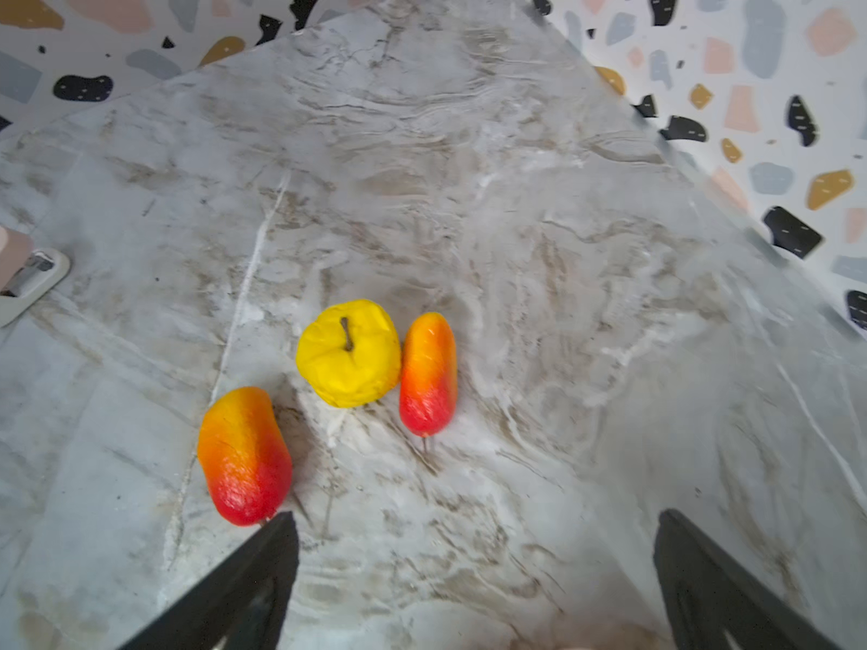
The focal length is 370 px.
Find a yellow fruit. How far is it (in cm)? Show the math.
Location: (347, 359)
Endpoints: (320, 315), (385, 393)
Span in pixels = √((385 - 320)² + (393 - 315)²) = 102 px
True span ≈ 6.3 cm
Distance = focal length × true span / span in pixels = 370 × 6.3 / 102 = 22.9 cm
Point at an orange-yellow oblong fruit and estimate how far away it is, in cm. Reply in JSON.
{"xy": [242, 450], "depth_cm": 22.1}
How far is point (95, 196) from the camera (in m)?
0.308
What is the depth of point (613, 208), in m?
0.364
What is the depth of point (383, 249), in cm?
32.1
